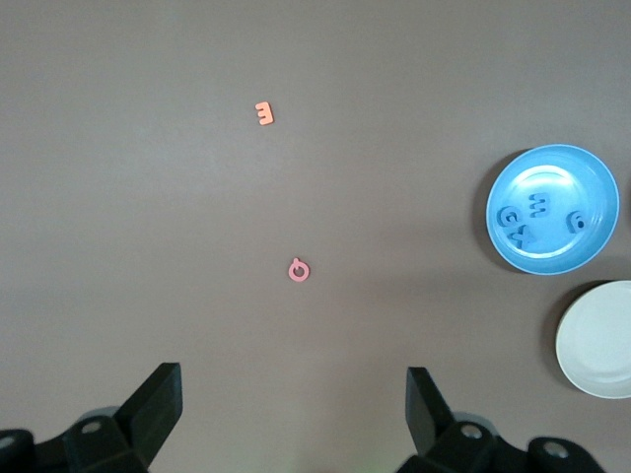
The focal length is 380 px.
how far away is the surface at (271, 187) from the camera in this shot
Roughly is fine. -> Approx. 61 centimeters
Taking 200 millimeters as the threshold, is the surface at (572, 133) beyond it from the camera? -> Yes
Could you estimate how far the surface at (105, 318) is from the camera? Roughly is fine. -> Approx. 65 centimeters
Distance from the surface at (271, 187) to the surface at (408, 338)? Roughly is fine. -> Approx. 34 centimeters
